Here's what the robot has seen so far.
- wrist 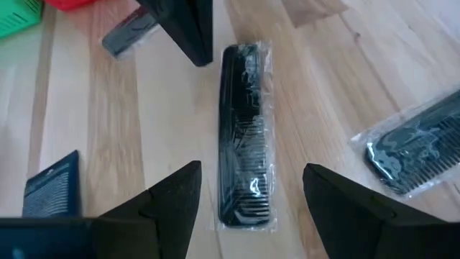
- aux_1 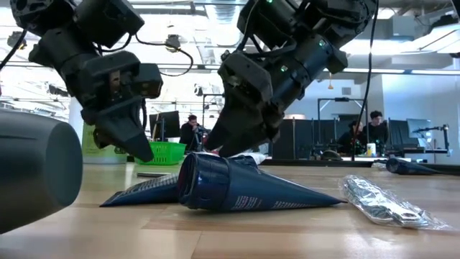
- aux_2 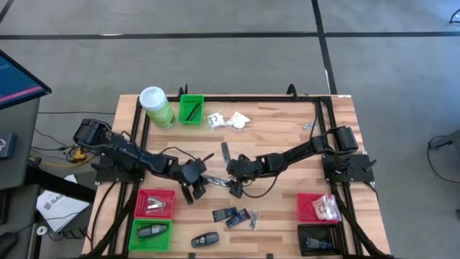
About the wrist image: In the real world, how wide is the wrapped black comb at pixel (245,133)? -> About 3.6 centimeters.
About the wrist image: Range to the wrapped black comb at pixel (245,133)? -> That's 15.0 centimeters.
